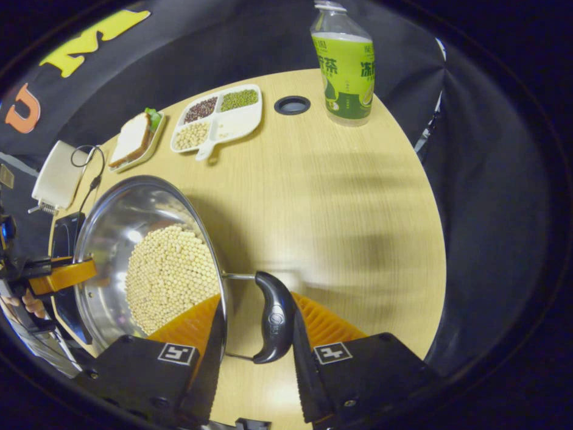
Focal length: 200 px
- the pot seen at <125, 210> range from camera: 19.1 centimetres
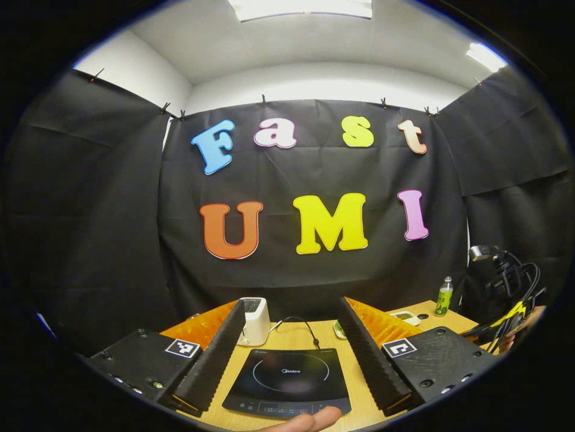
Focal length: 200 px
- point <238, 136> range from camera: 97.0 centimetres
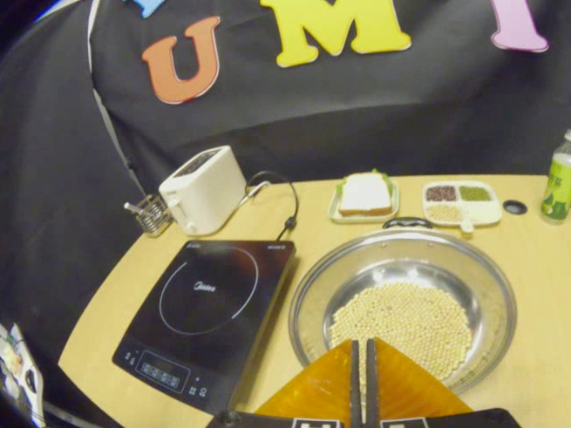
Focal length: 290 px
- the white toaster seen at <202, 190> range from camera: 63.8 centimetres
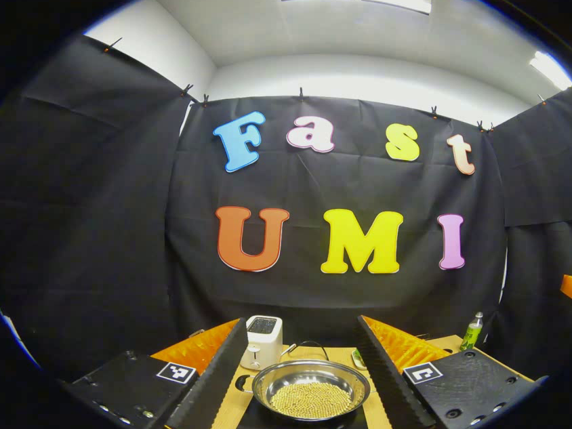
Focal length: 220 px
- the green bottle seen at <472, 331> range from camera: 46.7 centimetres
